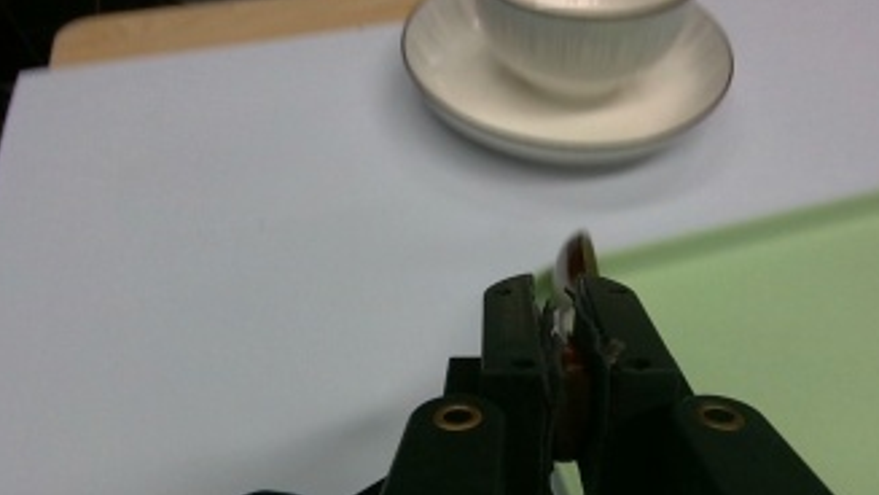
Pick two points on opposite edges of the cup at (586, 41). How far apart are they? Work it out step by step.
Physical size ≈ 9.0 cm
Edge pixels: (490, 41), (673, 41)
Size in pixels = 673 - 490 = 183 px
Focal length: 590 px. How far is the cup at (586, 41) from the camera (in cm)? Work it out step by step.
Depth = focal length × physical size / size in pixels = 590 × 9.0 / 183 = 29.0 cm
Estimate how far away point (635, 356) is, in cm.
8.3
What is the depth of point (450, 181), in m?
0.300
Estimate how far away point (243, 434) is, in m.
0.219
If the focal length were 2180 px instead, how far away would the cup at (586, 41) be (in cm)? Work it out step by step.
Depth = focal length × physical size / size in pixels = 2180 × 9.0 / 183 = 107.2 cm
